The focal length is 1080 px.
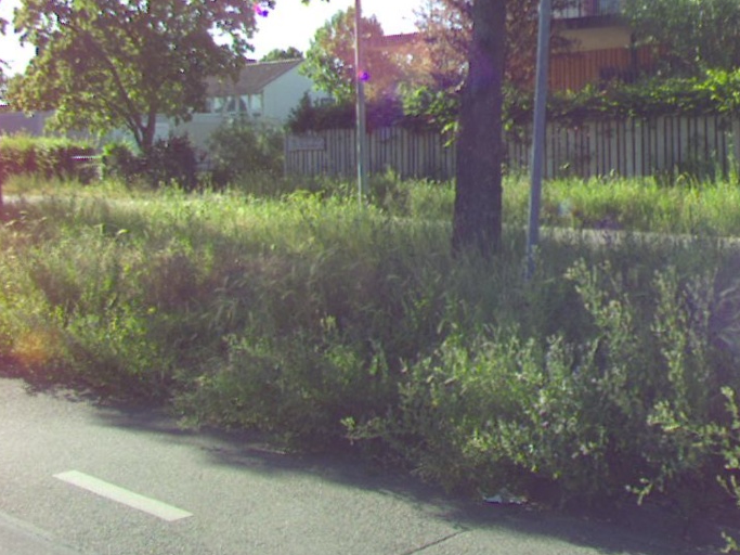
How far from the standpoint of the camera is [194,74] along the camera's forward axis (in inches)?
1064

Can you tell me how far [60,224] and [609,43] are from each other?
15.4 m

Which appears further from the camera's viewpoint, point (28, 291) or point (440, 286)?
point (28, 291)

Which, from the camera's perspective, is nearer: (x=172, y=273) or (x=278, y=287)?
(x=278, y=287)

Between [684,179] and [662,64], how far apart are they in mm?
5343

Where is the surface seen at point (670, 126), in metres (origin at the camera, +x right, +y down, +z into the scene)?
(5.02, -2.43, 17.57)

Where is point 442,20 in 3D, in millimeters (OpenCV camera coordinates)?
(1441, -4885, 20754)

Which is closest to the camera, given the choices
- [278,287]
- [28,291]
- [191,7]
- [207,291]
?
[278,287]

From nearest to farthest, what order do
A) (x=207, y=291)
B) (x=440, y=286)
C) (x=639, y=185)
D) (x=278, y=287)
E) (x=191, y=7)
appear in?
1. (x=440, y=286)
2. (x=278, y=287)
3. (x=207, y=291)
4. (x=639, y=185)
5. (x=191, y=7)

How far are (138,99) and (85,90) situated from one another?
13.7ft

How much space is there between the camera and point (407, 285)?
6.96 m

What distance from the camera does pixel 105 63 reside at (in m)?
27.5

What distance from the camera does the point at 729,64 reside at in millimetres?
16958

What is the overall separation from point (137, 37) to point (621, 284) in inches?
1033

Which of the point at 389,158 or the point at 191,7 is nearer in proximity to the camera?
the point at 389,158

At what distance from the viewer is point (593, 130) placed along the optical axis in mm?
18672

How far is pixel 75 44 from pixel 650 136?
15.2 metres

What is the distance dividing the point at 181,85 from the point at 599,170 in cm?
1300

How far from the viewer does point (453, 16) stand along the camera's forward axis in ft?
65.6

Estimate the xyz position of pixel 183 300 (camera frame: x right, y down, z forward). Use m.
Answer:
(-1.54, 0.17, 9.31)

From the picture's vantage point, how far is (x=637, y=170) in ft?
59.5

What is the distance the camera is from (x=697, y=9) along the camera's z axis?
18777 millimetres

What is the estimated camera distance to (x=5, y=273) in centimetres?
1030
